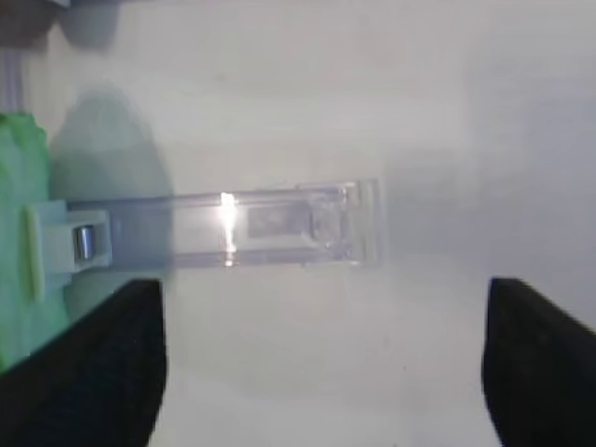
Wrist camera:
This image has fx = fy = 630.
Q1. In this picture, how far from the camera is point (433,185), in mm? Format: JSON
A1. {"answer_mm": 288}

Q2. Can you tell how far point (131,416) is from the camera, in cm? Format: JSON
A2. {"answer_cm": 10.6}

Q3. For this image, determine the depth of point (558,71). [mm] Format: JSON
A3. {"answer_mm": 275}

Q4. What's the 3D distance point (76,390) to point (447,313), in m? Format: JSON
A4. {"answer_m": 0.230}

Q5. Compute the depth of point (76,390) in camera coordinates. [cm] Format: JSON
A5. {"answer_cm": 8.6}

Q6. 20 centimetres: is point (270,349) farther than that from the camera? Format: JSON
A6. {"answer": true}

